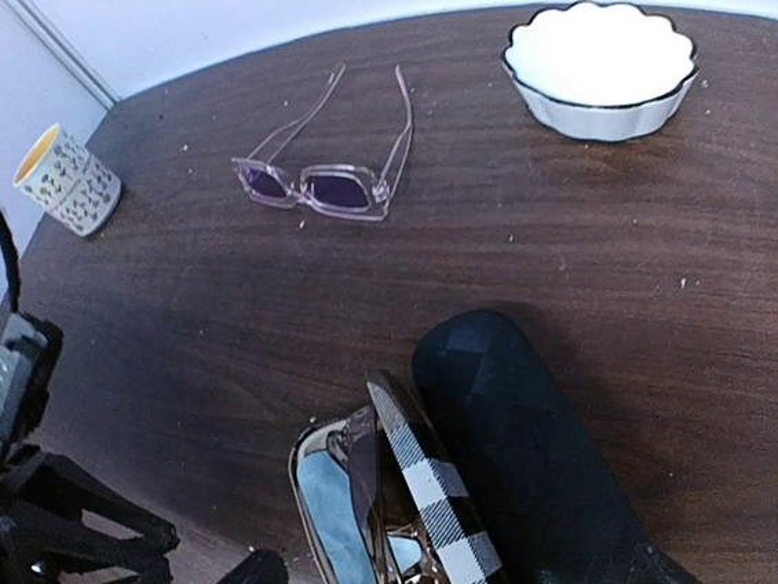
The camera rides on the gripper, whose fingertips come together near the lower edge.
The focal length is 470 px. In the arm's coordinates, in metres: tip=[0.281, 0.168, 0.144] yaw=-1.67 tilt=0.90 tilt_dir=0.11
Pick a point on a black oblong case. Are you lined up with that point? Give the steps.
Black oblong case: pixel (565, 529)
Going straight down, the gripper lands at: (517, 559)
Offset right in the image ≈ 0.021 m
Offset up in the image ≈ 0.011 m
Image right, in the arm's axes = (cos(yaw), sin(yaw)) = (cos(-1.67), sin(-1.67)) = (-0.099, -0.995)
Image up, in the arm's axes = (-sin(yaw), cos(yaw)) = (0.995, -0.099)
Move = offset right * image right + offset up * image up = 0.021 * (-0.099, -0.995) + 0.011 * (0.995, -0.099) = (0.009, -0.022) m
New position = tip + move = (0.281, 0.168) + (0.009, -0.022) = (0.290, 0.146) m
Distance to move = sqrt(0.009^2 + (-0.022)^2) = 0.024 m
Lined up (within 0.02 m)? 0.024 >= 0.02, so no
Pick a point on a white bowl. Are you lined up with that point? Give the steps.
White bowl: pixel (598, 72)
Going straight down, the gripper lands at: (517, 559)
Offset right in the image ≈ 0.093 m
Offset up in the image ≈ 0.325 m
Image right, in the arm's axes = (cos(yaw), sin(yaw)) = (cos(-1.67), sin(-1.67)) = (-0.099, -0.995)
Image up, in the arm's axes = (-sin(yaw), cos(yaw)) = (0.995, -0.099)
Move = offset right * image right + offset up * image up = 0.093 * (-0.099, -0.995) + 0.325 * (0.995, -0.099) = (0.314, -0.125) m
New position = tip + move = (0.281, 0.168) + (0.314, -0.125) = (0.595, 0.043) m
Distance to move = sqrt(0.314^2 + (-0.125)^2) = 0.338 m
Lined up (within 0.02 m)? 0.338 >= 0.02, so no
